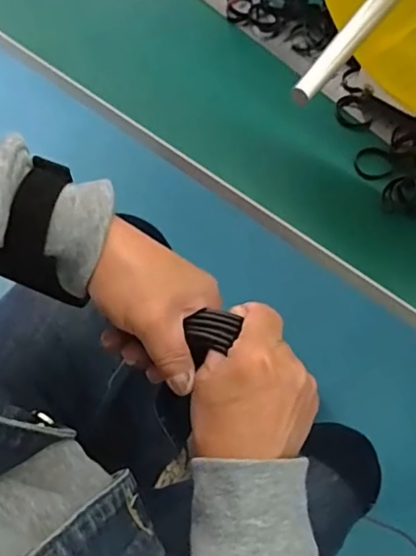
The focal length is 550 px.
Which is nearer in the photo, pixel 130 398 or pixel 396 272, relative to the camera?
pixel 396 272

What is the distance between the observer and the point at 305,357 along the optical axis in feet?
3.409

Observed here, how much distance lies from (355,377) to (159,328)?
78.8 centimetres

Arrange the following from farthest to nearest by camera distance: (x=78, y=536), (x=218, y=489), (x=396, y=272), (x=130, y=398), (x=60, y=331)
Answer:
(x=130, y=398)
(x=60, y=331)
(x=396, y=272)
(x=218, y=489)
(x=78, y=536)

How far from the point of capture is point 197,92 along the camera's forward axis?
0.460 metres

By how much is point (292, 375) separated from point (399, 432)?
2.591ft

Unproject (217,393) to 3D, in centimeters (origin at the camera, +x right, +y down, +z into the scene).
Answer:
(0.5, 6.2, 29.0)

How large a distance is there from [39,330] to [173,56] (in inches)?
10.28

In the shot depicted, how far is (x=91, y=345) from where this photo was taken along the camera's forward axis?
0.512m

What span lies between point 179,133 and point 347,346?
2.197 ft

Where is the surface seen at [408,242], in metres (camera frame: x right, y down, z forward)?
(0.138, -0.023, 0.373)

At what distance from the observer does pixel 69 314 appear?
497 millimetres

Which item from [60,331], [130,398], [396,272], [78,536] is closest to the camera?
[78,536]

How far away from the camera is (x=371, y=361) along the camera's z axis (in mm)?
1002

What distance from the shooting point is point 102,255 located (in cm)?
30.4

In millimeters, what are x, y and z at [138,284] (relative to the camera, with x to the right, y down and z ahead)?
(-38, 5, 307)

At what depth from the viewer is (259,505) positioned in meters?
0.272

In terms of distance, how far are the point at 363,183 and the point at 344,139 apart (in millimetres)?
40

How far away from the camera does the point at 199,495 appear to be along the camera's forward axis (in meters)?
0.284

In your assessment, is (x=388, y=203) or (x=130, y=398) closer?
(x=388, y=203)

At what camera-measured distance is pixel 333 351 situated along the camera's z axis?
102.5 centimetres

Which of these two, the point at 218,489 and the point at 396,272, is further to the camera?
the point at 396,272

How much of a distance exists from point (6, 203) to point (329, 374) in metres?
0.845
